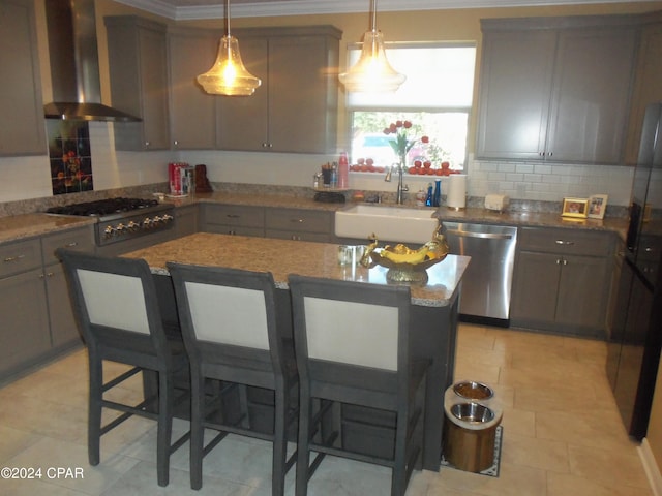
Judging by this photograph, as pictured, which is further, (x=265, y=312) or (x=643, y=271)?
(x=643, y=271)

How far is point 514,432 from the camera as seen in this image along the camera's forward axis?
296cm

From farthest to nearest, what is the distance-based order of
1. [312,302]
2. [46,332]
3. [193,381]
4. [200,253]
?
[46,332] → [200,253] → [193,381] → [312,302]

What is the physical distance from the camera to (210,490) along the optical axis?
2.43 metres

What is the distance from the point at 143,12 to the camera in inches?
198

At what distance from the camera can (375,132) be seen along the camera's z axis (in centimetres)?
515

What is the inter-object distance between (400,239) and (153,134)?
244 centimetres

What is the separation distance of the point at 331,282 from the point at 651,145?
90.3 inches

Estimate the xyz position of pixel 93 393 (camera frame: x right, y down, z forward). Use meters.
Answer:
(-1.10, 0.67, 2.49)

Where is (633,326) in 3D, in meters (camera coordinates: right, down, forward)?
(1.69, 0.44, 2.99)

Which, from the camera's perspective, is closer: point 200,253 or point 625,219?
point 200,253

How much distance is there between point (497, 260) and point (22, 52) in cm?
372

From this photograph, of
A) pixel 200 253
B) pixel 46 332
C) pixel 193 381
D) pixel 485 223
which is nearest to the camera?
pixel 193 381

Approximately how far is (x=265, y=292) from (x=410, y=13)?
3.67m

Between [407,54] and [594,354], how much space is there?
2986mm

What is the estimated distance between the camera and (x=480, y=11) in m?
4.59

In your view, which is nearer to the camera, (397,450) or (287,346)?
(397,450)

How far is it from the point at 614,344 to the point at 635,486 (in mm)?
1093

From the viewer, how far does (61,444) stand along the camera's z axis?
109 inches

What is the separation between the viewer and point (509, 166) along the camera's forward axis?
472 centimetres

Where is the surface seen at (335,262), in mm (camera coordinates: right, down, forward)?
(24, 76, 2730)

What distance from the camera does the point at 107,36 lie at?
15.2 feet

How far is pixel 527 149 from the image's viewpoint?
4375 millimetres
